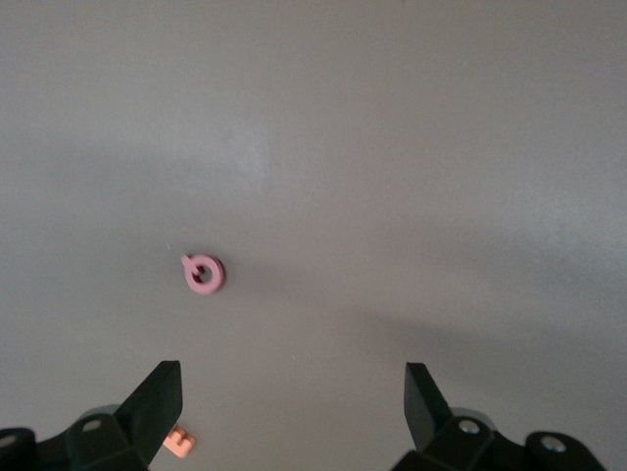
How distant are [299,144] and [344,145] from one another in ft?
0.120

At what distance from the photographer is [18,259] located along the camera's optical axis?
0.361m

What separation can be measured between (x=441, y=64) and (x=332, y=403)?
28.9cm

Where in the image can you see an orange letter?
(179,442)

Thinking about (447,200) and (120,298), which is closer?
(447,200)

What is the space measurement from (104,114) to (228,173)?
0.414 feet

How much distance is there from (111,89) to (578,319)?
42.8 centimetres

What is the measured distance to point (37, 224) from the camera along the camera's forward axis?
0.354 m

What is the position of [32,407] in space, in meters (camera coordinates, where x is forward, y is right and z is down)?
(0.376, -0.283, 0.168)

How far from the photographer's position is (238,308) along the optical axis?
1.087ft

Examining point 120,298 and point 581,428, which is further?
point 120,298

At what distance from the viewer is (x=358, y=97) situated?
0.977 feet

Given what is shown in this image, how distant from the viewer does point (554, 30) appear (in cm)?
27.2

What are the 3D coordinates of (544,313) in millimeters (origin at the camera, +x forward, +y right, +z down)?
(293, 177, 57)

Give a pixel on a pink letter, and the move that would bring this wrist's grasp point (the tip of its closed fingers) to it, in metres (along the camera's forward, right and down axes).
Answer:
[204, 274], offset (0.169, -0.088, -0.032)

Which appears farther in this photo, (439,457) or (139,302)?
(139,302)

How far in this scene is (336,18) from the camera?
0.294 meters

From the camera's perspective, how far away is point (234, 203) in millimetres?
322

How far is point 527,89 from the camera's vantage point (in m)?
0.279
